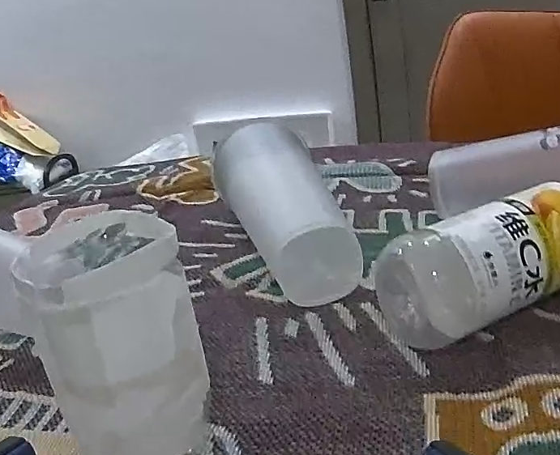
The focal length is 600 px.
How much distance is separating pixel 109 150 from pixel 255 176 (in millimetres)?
1727

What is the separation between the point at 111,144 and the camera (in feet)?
6.61

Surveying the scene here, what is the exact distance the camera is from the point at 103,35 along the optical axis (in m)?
1.88

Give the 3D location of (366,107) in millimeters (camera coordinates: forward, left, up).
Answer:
(1827, -268, 372)

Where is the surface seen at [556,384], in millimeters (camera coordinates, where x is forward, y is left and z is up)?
(250, -128, -68)

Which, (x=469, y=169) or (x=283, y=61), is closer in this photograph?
(x=469, y=169)

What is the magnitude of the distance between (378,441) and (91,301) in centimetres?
13.3

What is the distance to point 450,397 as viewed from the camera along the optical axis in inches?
10.49

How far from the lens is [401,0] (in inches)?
66.29

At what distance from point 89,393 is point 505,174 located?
33.1 centimetres

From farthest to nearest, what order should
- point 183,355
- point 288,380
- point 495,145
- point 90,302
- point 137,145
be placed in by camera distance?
point 137,145 > point 495,145 > point 288,380 > point 183,355 > point 90,302

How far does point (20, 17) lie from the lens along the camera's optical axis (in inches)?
74.25

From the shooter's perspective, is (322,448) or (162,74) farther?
(162,74)

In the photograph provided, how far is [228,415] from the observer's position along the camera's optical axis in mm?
271

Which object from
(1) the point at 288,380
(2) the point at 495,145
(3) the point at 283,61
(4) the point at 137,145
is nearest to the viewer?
(1) the point at 288,380

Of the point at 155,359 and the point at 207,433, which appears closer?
the point at 155,359

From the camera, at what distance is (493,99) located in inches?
32.90

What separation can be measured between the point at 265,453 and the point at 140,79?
1.82 metres

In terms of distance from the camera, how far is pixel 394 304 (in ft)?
1.01

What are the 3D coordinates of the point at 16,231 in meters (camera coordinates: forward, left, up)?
(0.565, 0.262, 0.001)

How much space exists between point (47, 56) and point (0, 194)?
0.52 m

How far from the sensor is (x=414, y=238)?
0.980 feet

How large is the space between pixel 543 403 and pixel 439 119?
63.7 cm
